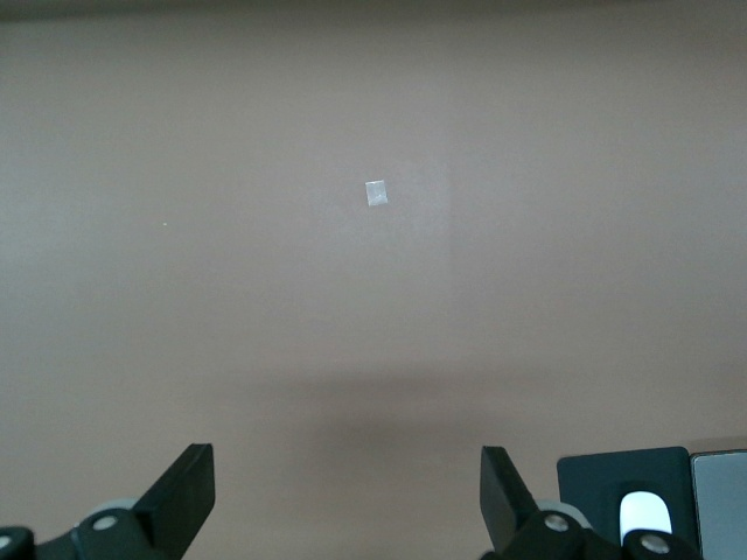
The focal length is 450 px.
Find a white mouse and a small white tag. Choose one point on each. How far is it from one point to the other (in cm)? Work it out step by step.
White mouse: pixel (644, 510), depth ≈ 55.2 cm
Small white tag: pixel (375, 187), depth ≈ 57.3 cm
Offset in the image plane ≈ 52.1 cm
Depth offset = 57.3 - 55.2 = 2.1 cm
Straight-line distance = sqrt(offset in the image plane^2 + depth offset^2) = sqrt(52.1^2 + 2.1^2) = 52.1 cm
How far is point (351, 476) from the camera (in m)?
0.584
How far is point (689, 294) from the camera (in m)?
0.554
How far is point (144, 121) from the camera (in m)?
0.588
